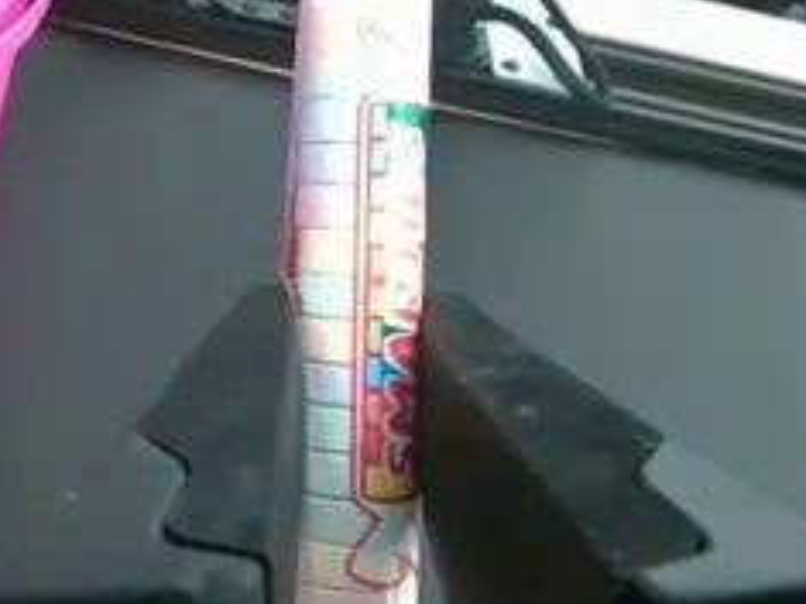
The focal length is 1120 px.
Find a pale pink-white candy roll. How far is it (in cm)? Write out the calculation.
Location: (358, 180)
Edge pixels: (282, 270), (423, 273)
Size in the image = √((423 - 282)² + (273 - 270)²) = 141 px
Actual size ≈ 1.3 cm
Depth = focal length · actual size / size in the image = 1120 · 1.3 / 141 = 10.3 cm
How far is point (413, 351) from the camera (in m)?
0.097
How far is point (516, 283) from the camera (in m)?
0.468
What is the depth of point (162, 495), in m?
0.067
